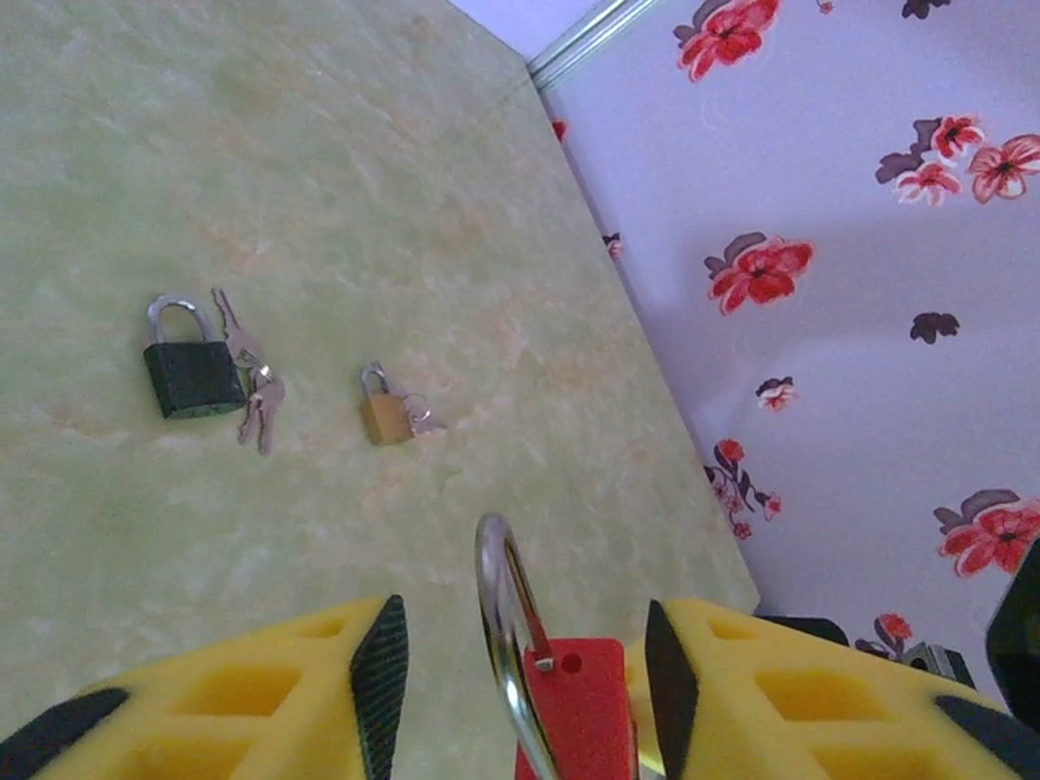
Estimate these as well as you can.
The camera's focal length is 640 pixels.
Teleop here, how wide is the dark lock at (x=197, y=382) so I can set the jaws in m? 0.030
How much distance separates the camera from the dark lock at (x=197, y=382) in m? 0.244
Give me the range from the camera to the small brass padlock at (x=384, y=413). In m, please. 0.326
